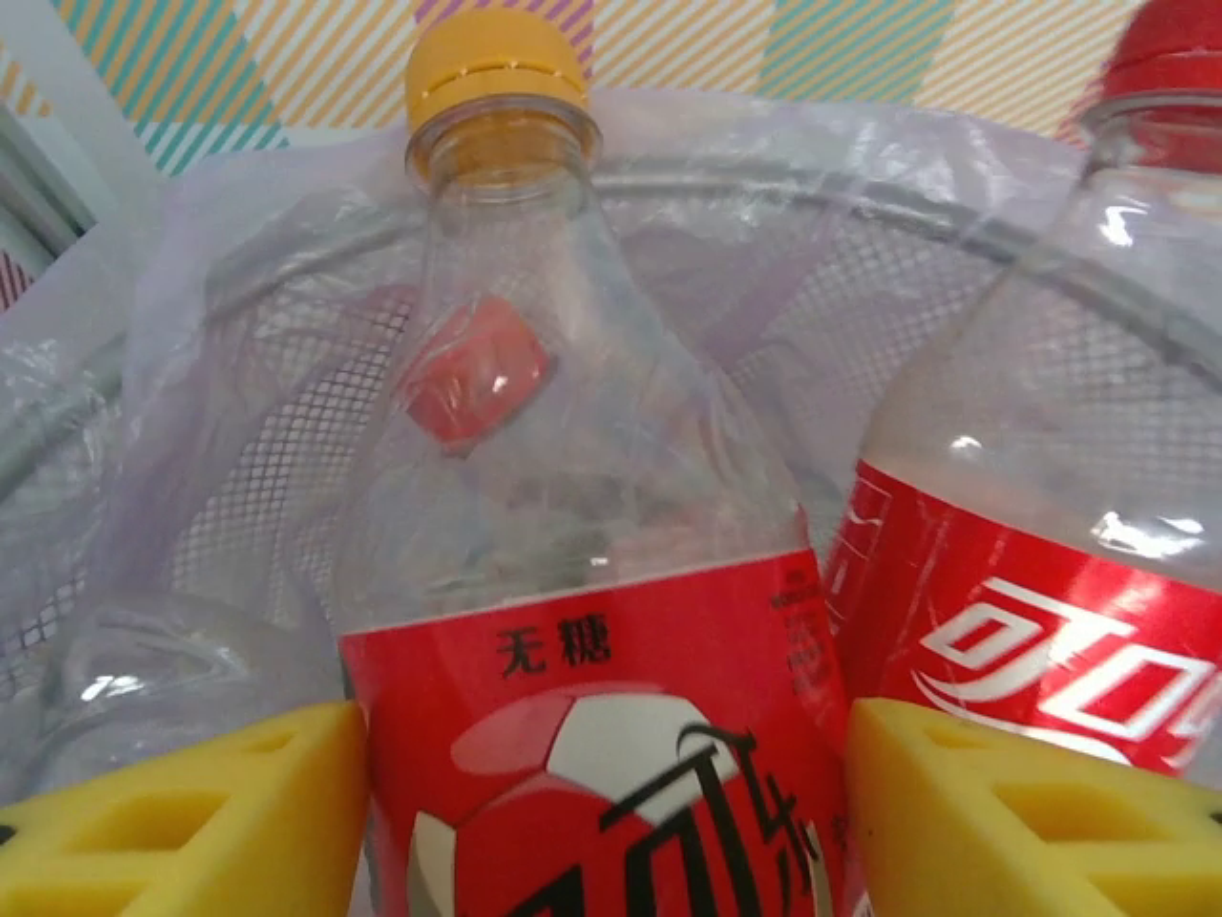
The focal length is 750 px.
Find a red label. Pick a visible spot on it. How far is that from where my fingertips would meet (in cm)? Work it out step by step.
Where the fingertips would meet: pixel (606, 744), depth ≈ 9.3 cm
Red label: pixel (613, 753), depth ≈ 7.3 cm
Ahead = object depth - fingertip depth = 7.3 - 9.3 = -2.0 cm
Right of the fingertips ≈ 0.1 cm
Down from the fingertips ≈ -0.7 cm
Straight-line distance = sqrt(ahead^2 + right^2 + down^2) = sqrt((-2.0)^2 + 0.1^2 + (-0.7)^2) = 2.1 cm
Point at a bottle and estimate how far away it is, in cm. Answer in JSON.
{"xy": [579, 612], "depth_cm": 7.4}
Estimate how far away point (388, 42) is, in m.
0.378
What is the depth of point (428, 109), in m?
0.111
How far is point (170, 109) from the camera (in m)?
0.413
